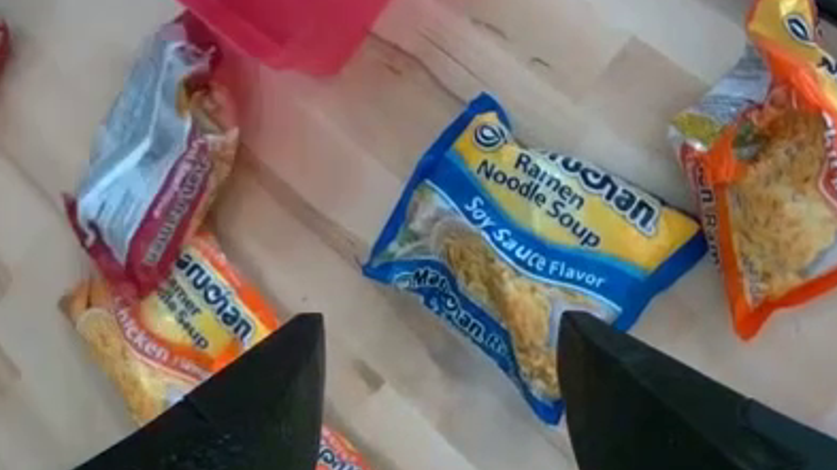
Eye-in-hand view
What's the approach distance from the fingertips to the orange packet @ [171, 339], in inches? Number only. 9.8
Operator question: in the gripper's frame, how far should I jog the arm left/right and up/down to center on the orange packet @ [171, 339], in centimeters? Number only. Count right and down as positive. (-13.5, 13.6)
